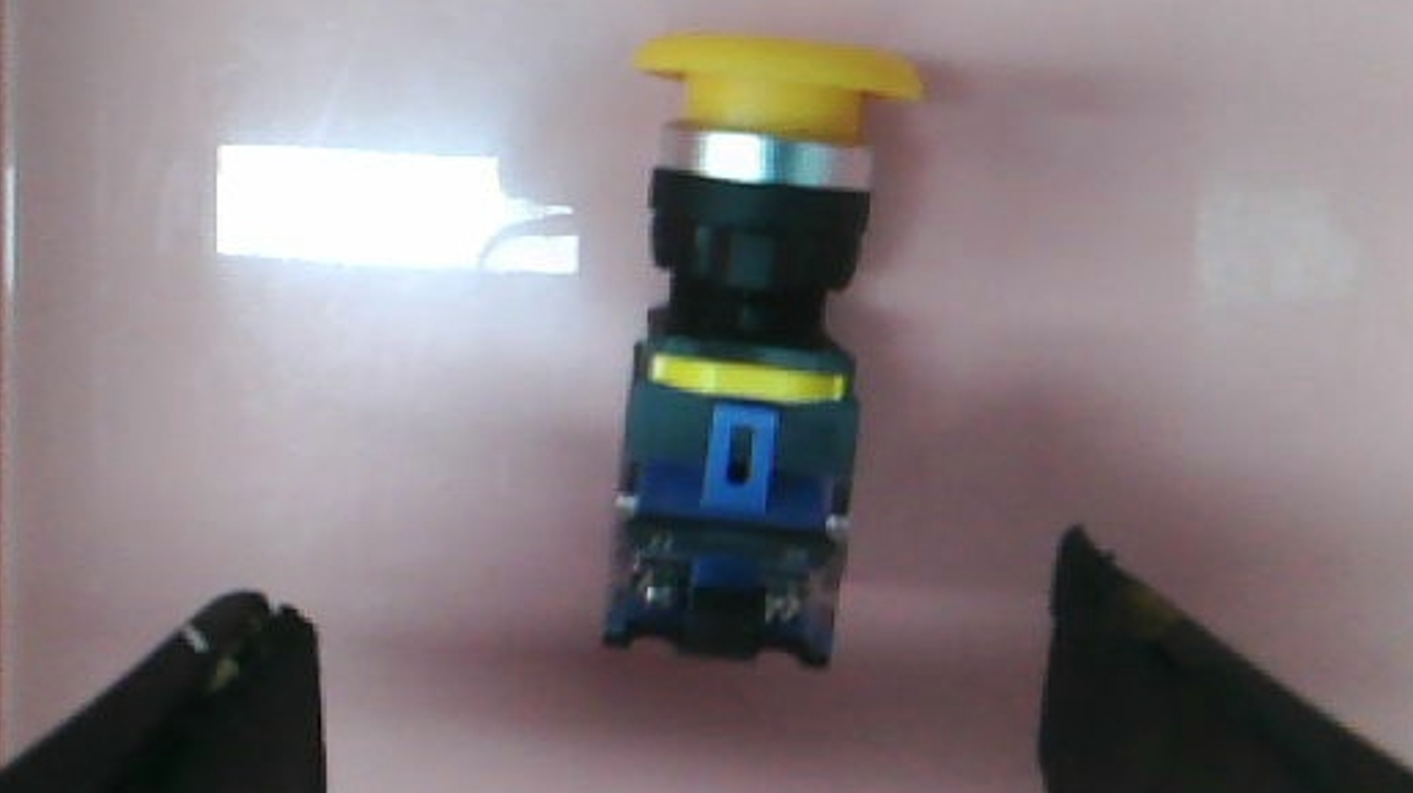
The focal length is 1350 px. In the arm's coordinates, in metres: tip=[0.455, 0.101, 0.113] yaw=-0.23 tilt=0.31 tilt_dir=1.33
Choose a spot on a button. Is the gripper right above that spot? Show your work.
Button: at (744, 377)
Where the gripper would land: (677, 555)
Offset right in the picture ≈ 0.009 m
Offset up in the picture ≈ 0.022 m
Picture right, in the arm's axes = (cos(yaw), sin(yaw)) = (cos(-0.23), sin(-0.23)) = (0.974, -0.228)
Picture up, in the arm's axes = (-sin(yaw), cos(yaw)) = (0.228, 0.974)
Move = offset right × picture right + offset up × picture up = 0.009 × (0.974, -0.228) + 0.022 × (0.228, 0.974) = (0.014, 0.019) m
Target = tip + move = (0.455, 0.101) + (0.014, 0.019) = (0.469, 0.120) m
Distance to move = √(0.014² + 0.019²) = 0.024 m
Lined up (within 0.02 m)? 0.024 ≥ 0.02, so no
